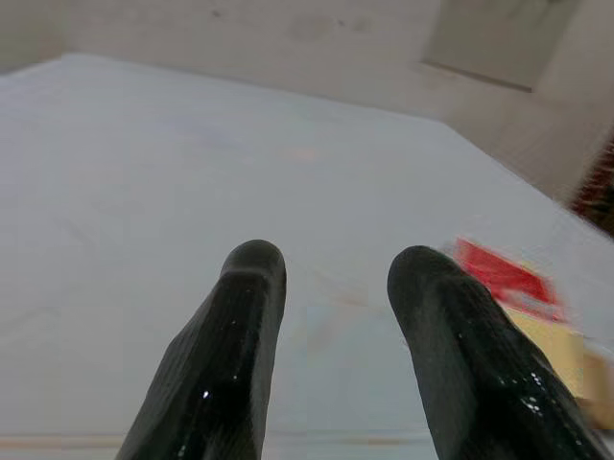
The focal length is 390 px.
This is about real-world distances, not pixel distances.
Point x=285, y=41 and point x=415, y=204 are 0.574 meters apart.
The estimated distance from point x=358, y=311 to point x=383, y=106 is 0.762 meters.
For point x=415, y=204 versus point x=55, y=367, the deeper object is point x=415, y=204.
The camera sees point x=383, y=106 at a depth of 0.912 meters.
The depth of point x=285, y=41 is 0.828 meters.
